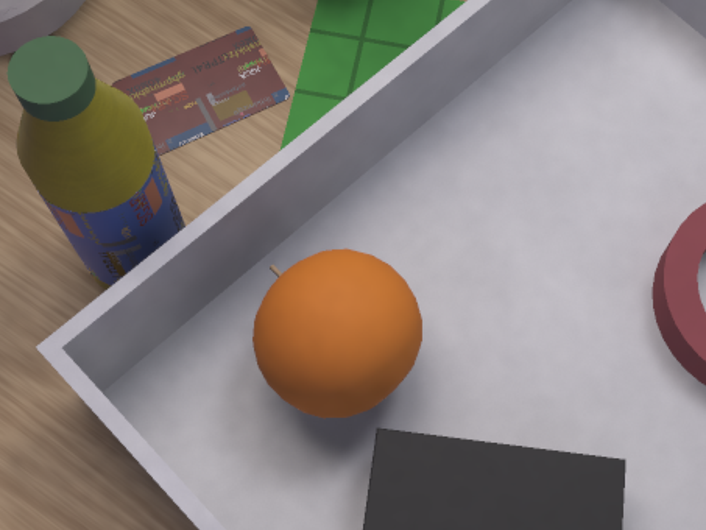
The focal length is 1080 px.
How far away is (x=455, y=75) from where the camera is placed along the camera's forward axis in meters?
0.58

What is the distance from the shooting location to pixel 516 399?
1.763 ft

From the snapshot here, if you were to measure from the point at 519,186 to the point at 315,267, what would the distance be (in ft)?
0.49

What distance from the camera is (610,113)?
60.1 cm

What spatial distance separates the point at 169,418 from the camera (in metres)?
0.54

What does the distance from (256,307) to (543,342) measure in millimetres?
149

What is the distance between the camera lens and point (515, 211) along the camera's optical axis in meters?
0.58

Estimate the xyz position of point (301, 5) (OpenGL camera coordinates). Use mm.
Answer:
(-30, 151, -636)

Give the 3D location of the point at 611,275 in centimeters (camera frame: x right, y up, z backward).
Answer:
(13.7, -0.5, -56.3)

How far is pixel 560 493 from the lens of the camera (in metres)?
0.48

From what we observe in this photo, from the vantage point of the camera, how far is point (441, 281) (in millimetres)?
563

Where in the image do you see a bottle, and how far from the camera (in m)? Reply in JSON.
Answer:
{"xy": [91, 159], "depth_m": 0.446}

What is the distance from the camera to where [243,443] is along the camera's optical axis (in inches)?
20.92

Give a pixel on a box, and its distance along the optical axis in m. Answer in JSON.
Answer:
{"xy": [494, 518], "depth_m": 0.473}
